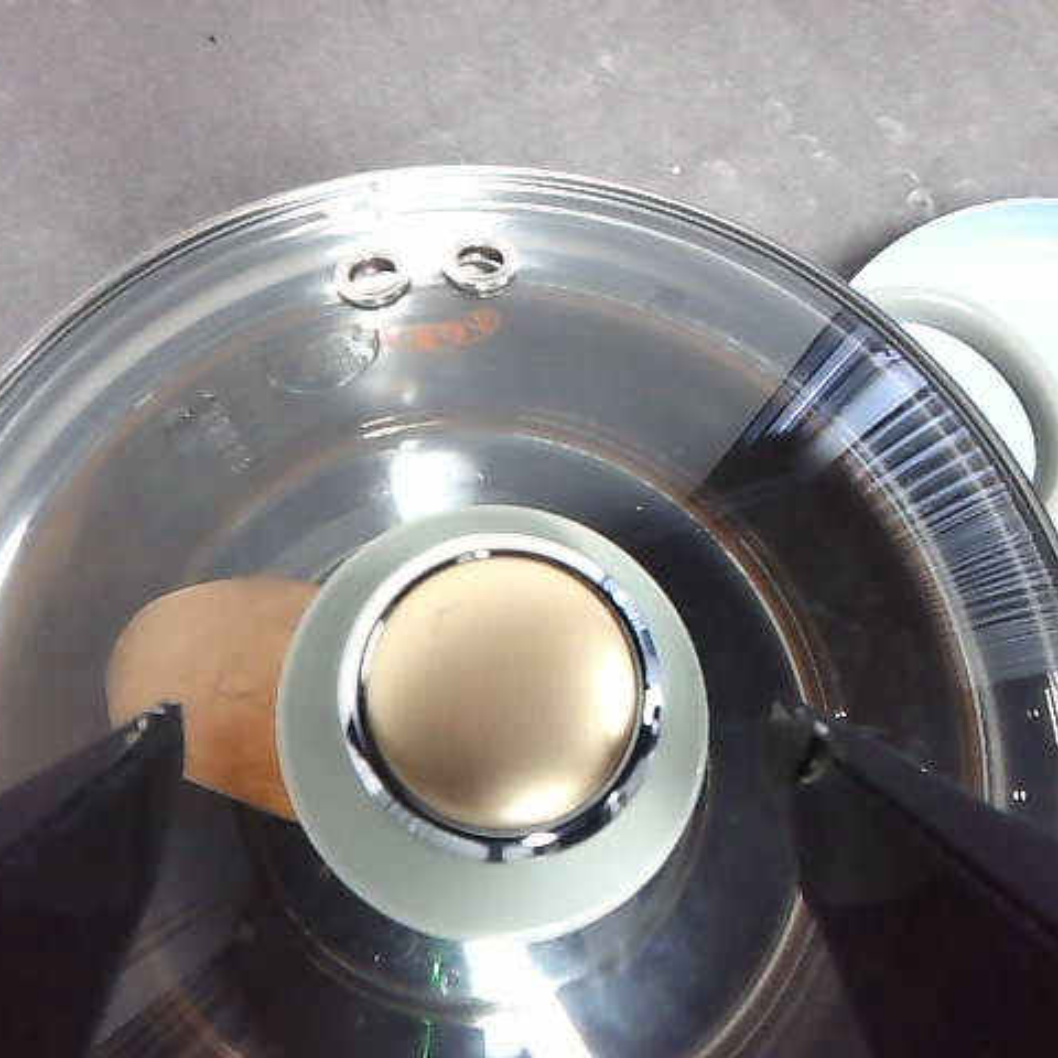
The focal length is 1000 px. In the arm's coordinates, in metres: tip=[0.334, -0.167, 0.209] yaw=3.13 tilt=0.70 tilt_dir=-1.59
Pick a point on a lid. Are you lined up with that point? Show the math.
Lid: pixel (375, 358)
Where the gripper would land if lowered vertically: (476, 736)
Error right in the picture: about -0.023 m
Error up in the picture: about 0.099 m
Picture right, in the arm's axes = (cos(yaw), sin(yaw)) = (cos(3.13), sin(3.13)) = (-1.000, 0.012)
Picture up, in the arm's axes = (-sin(yaw), cos(yaw)) = (-0.012, -1.000)
Move = error right * picture right + error up * picture up = -0.023 * (-1.000, 0.012) + 0.099 * (-0.012, -1.000) = (0.022, -0.099) m
New position = tip + move = (0.334, -0.167) + (0.022, -0.099) = (0.356, -0.266) m
Length of the move = sqrt(0.022^2 + (-0.099)^2) = 0.101 m
Lined up (within 0.02 m)? 0.101 >= 0.02, so no
